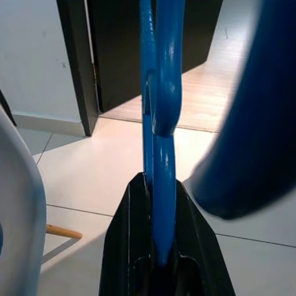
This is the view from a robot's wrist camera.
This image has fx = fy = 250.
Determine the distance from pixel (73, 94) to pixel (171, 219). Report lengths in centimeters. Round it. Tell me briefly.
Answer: Around 99 centimetres, point to point.
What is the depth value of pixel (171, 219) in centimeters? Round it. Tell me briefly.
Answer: Around 7 centimetres.
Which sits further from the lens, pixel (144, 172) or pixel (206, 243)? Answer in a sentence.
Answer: Pixel (144, 172) is deeper.
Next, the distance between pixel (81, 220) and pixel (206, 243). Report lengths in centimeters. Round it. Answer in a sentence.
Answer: It comes to 87 centimetres.
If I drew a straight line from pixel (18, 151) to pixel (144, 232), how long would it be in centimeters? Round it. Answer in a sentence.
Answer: It's about 40 centimetres.
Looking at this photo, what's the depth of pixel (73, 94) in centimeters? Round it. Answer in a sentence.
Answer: The depth is 98 centimetres.
